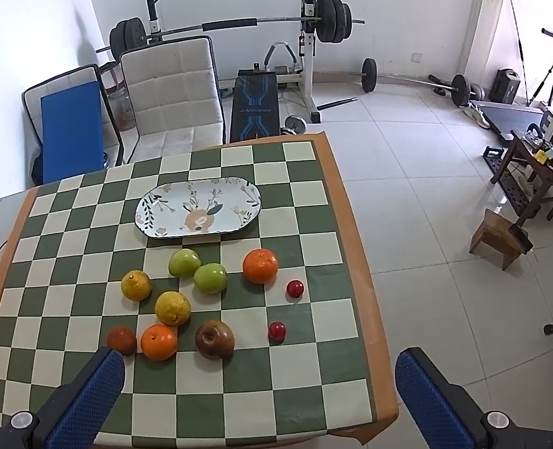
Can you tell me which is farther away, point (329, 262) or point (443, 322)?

Point (443, 322).

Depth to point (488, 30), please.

6.6 ft.

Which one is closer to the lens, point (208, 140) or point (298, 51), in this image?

Point (208, 140).

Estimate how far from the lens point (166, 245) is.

2.1 ft.

